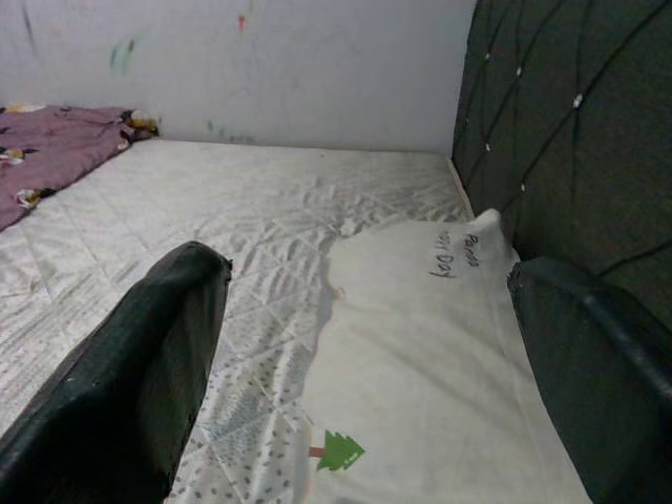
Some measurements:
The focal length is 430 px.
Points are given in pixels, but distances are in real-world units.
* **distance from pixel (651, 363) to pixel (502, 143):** 89 centimeters
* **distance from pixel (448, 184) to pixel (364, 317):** 82 centimeters
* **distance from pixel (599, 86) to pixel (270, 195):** 80 centimeters
